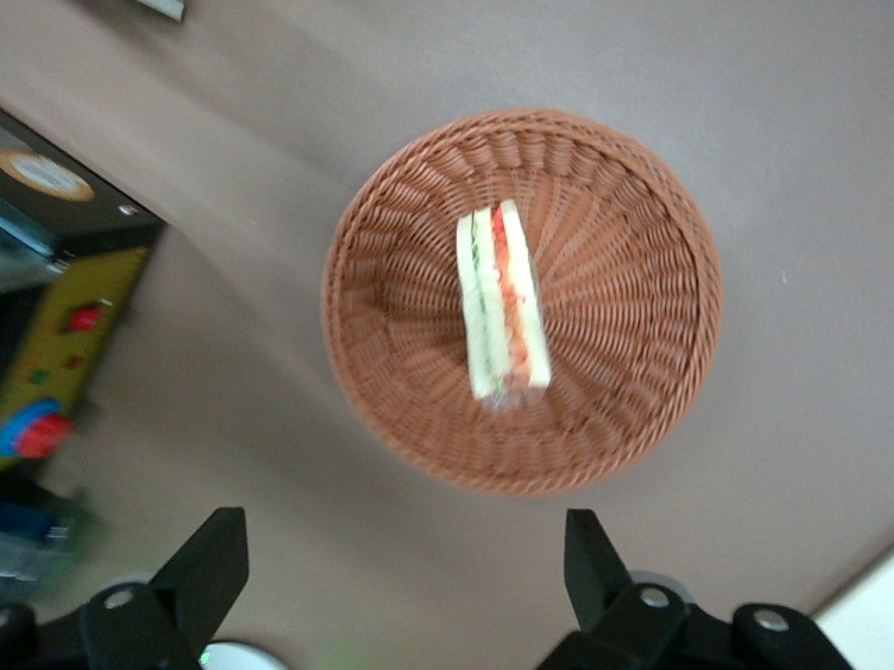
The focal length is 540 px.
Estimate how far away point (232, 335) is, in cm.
48.8
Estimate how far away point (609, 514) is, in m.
0.498
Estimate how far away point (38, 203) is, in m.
0.365
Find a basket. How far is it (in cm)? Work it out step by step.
Position in the image: (619, 237)
Opposite edges: (334, 239), (709, 364)
Span in the image = √((709 − 334)² + (364 − 239)²) = 395 px
True span ≈ 29.0 cm
Depth = focal length × true span ÷ span in the image = 540 × 29.0 ÷ 395 = 39.6 cm
